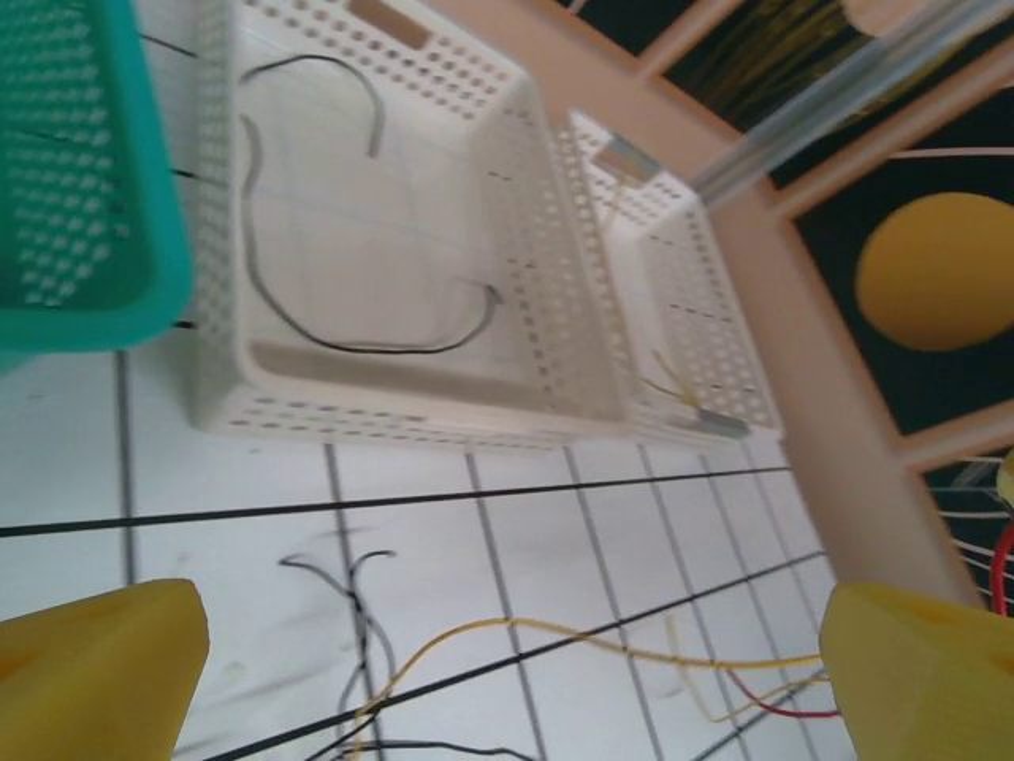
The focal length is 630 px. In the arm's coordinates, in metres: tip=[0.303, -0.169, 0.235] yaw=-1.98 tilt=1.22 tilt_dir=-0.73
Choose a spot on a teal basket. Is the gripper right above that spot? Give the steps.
Teal basket: pixel (97, 276)
Where the gripper would land: (106, 747)
Error right in the picture ≈ -0.072 m
Error up in the picture ≈ 0.138 m
Picture right, in the arm's axes = (cos(yaw), sin(yaw)) = (cos(-1.98), sin(-1.98)) = (-0.398, -0.917)
Picture up, in the arm's axes = (-sin(yaw), cos(yaw)) = (0.917, -0.398)
Move = error right * picture right + error up * picture up = -0.072 * (-0.398, -0.917) + 0.138 * (0.917, -0.398) = (0.155, 0.011) m
Target = tip + move = (0.303, -0.169) + (0.155, 0.011) = (0.458, -0.158) m
Length of the move = sqrt(0.155^2 + 0.011^2) = 0.155 m
Lined up (within 0.02 m)? 0.155 >= 0.02, so no
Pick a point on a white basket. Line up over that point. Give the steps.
White basket: pixel (377, 246)
Where the gripper would land: (106, 747)
Error right in the picture ≈ 0.060 m
Error up in the picture ≈ 0.306 m
Picture right, in the arm's axes = (cos(yaw), sin(yaw)) = (cos(-1.98), sin(-1.98)) = (-0.398, -0.917)
Picture up, in the arm's axes = (-sin(yaw), cos(yaw)) = (0.917, -0.398)
Move = error right * picture right + error up * picture up = 0.060 * (-0.398, -0.917) + 0.306 * (0.917, -0.398) = (0.257, -0.177) m
Target = tip + move = (0.303, -0.169) + (0.257, -0.177) = (0.560, -0.346) m
Length of the move = sqrt(0.257^2 + (-0.177)^2) = 0.312 m
Lined up to begin with (within 0.02 m)? 0.312 >= 0.02, so no
